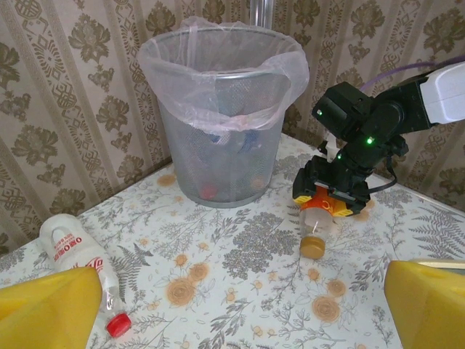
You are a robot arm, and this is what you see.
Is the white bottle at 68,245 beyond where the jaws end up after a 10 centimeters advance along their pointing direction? yes
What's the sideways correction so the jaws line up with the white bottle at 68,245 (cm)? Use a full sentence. To line the gripper up with the white bottle at 68,245, it needs to move 26.8 centimeters to the left.
